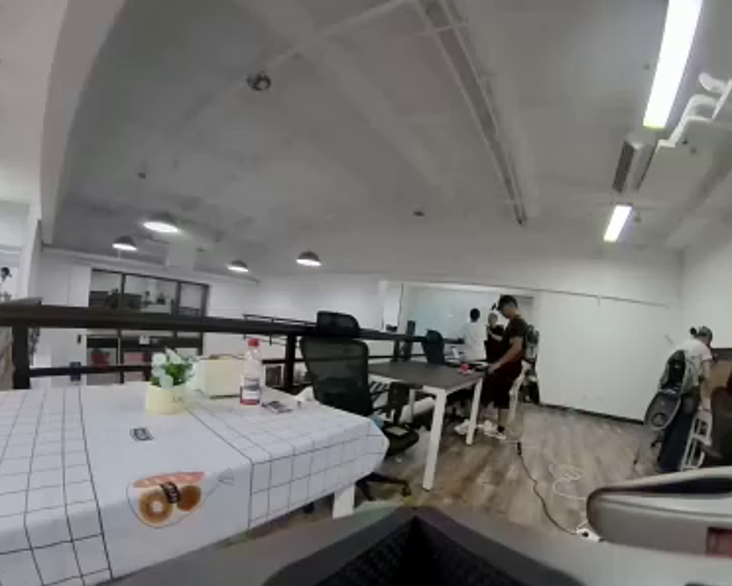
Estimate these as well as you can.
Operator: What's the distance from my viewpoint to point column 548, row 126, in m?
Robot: 2.680 m from the camera.
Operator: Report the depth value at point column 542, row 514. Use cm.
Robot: It's about 126.5 cm away.
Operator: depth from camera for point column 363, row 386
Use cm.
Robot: Approximately 186.2 cm.
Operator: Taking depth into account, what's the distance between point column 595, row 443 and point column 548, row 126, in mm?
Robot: Somewhere around 3602 mm.
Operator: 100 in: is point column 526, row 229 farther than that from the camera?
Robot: yes
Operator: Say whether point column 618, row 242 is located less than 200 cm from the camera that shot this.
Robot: no
